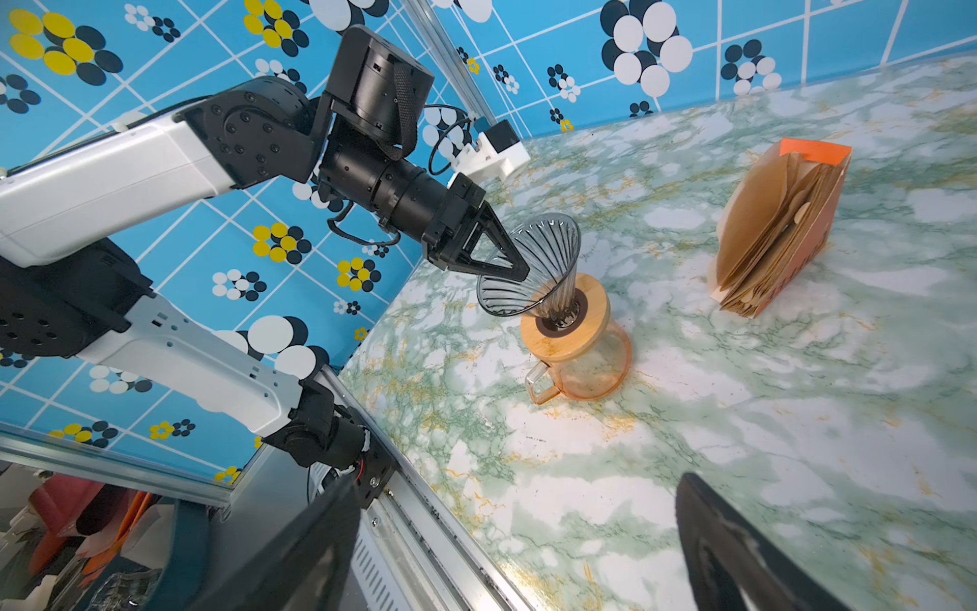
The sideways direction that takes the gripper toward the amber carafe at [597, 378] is right.
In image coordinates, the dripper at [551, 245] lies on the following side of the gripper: right.
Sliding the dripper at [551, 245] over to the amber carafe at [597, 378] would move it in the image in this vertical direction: down.
